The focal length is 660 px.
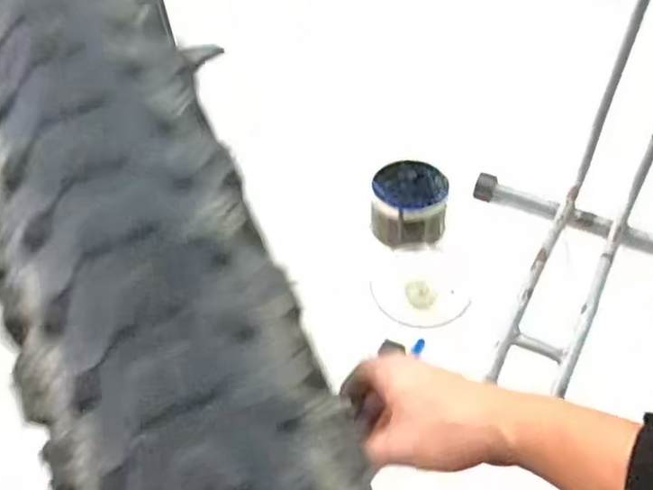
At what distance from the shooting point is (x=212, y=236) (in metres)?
0.135

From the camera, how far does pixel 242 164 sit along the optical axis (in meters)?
1.155

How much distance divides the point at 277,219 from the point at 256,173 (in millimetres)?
102

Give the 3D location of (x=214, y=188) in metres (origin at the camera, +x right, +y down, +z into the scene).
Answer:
(-0.024, -0.012, 0.143)

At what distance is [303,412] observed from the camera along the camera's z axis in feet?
0.415

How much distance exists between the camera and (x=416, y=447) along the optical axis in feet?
1.270

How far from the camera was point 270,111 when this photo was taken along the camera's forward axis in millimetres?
1243

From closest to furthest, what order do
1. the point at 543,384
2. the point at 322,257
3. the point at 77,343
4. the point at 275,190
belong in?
the point at 77,343 < the point at 543,384 < the point at 322,257 < the point at 275,190

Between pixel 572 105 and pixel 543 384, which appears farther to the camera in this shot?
pixel 572 105

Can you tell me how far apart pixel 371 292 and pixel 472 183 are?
29.8 cm

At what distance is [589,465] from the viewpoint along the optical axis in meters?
0.328

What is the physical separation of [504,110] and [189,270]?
1098 millimetres

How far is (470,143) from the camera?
116.7 cm

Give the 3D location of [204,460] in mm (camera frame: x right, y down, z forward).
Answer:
(-22, 38, 115)

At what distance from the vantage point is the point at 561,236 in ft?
3.288

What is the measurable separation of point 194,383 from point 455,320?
0.869 metres

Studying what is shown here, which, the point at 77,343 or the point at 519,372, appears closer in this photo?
the point at 77,343

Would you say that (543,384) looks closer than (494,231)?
Yes

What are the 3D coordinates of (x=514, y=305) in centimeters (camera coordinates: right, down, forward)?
(26.5, 8.6, 92.9)

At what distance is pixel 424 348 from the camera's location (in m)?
0.943

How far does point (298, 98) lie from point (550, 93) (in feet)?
1.496

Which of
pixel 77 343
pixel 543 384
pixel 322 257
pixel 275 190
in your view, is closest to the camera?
pixel 77 343

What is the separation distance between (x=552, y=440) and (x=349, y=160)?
0.906m
